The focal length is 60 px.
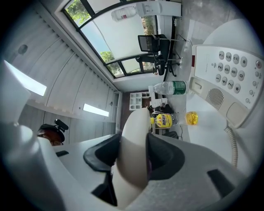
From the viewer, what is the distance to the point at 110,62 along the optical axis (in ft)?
7.194

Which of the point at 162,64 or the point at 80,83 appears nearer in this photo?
the point at 162,64

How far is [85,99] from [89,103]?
193 millimetres

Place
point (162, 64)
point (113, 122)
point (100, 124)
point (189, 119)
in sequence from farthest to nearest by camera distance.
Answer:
point (113, 122) > point (100, 124) > point (162, 64) > point (189, 119)

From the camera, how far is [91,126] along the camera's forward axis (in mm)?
2008

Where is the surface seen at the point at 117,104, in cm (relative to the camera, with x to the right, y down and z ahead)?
(-105.2, 7.1, 403.7)

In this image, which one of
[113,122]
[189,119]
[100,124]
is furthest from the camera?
[113,122]

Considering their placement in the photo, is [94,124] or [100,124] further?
[100,124]

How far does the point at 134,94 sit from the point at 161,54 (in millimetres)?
2473

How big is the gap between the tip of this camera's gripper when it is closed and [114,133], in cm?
390.3

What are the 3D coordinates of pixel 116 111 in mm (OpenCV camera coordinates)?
(-1067, 465, 3877)

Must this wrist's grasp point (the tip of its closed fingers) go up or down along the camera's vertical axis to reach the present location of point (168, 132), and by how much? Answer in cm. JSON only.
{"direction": "down", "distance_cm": 94.2}

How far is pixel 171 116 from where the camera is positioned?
0.250 m

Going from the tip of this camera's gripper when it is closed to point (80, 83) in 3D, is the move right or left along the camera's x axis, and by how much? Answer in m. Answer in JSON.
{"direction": "left", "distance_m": 1.697}

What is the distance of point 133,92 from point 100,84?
6.021 feet

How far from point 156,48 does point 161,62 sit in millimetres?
369

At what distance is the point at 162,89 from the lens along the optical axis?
0.261m

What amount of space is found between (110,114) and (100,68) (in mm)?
2306

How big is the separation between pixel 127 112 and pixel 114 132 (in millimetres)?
1489

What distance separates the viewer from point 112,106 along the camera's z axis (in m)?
3.551

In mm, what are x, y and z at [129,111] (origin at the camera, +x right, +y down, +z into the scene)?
(-180, 425, 3603)

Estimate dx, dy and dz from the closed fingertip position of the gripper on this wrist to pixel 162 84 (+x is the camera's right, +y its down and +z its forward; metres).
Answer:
(0.142, -0.140, 0.147)

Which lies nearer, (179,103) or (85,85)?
(179,103)

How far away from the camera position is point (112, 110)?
3.477m

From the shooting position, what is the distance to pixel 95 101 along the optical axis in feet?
7.578

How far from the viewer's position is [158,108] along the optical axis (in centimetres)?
221.4

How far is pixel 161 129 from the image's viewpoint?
8.846 ft
